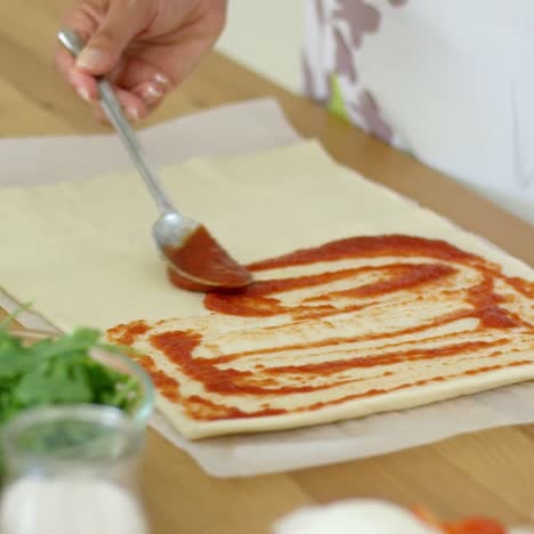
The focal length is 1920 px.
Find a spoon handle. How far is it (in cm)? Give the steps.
Location: (121, 127)
Edges: (66, 29), (174, 211)
Size in pixels = sqrt((174 - 66)**2 + (211 - 29)**2) = 212 px
True size ~ 13.5 cm
Distance = focal length * true size / size in pixels = 1920 * 13.5 / 212 = 122.3 cm
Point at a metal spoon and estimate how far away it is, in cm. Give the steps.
Location: (171, 225)
Edges: (62, 31), (217, 286)
Size in pixels = sqrt((217 - 62)**2 + (286 - 31)**2) = 298 px
True size ~ 18.5 cm
Distance = focal length * true size / size in pixels = 1920 * 18.5 / 298 = 119.2 cm
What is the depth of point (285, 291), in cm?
117.8
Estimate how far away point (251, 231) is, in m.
1.255
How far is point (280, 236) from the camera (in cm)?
125.2
